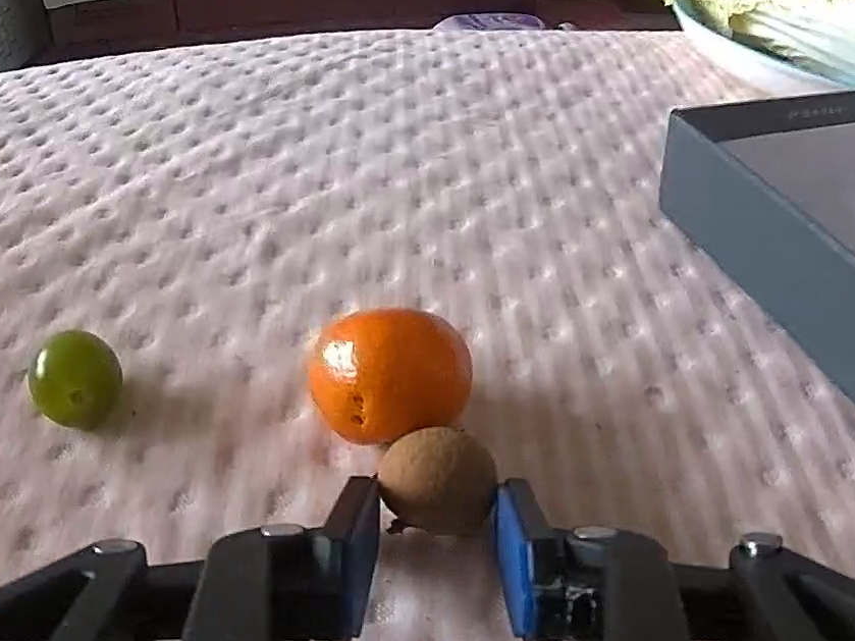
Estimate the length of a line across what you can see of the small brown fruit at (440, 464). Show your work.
Actual size ≈ 2.2 cm
Opposite edges: (423, 530), (450, 427)
Size in the image = √((450 − 423)² + (530 − 427)²) = 106 px
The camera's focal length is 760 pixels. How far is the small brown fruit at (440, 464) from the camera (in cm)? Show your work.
Depth = focal length × actual size / size in the image = 760 × 2.2 / 106 = 15.8 cm
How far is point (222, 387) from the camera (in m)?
0.21
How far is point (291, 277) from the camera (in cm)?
25.4
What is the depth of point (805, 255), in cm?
21.0
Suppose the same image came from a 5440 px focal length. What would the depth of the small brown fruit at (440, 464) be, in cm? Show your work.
Depth = focal length × actual size / size in the image = 5440 × 2.2 / 106 = 112.9 cm
